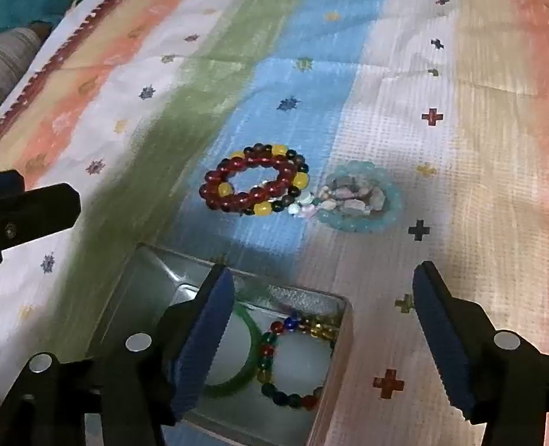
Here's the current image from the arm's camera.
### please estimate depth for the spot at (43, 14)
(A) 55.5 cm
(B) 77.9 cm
(A)

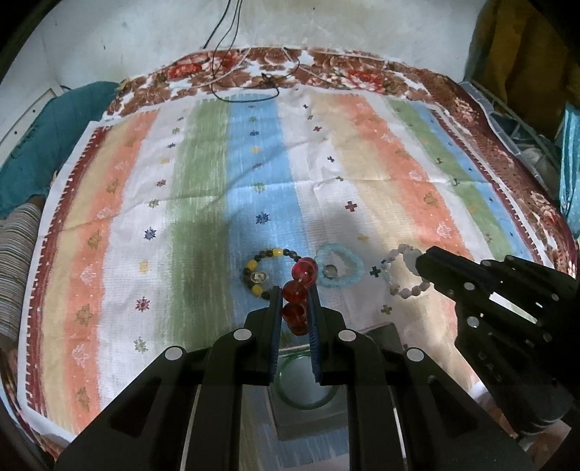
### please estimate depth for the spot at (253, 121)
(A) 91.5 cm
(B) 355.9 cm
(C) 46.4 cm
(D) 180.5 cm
(C)

